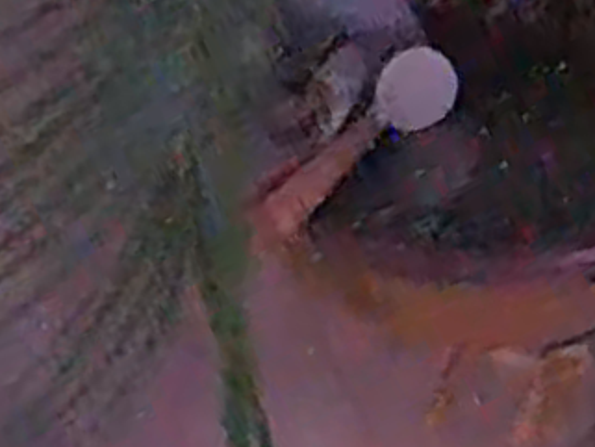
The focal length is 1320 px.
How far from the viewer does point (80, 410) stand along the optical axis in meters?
1.064

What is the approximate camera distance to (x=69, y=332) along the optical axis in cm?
105.3

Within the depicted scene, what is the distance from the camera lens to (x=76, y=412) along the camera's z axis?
106.3 centimetres

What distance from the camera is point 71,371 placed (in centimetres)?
105.9

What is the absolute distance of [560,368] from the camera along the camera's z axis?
110.3 centimetres

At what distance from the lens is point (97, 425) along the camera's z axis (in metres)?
1.066

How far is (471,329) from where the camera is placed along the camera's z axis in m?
1.121

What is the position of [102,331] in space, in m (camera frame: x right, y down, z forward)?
(-0.153, 0.086, 1.057)

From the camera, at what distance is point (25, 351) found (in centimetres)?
104.9

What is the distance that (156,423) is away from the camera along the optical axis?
1.071m
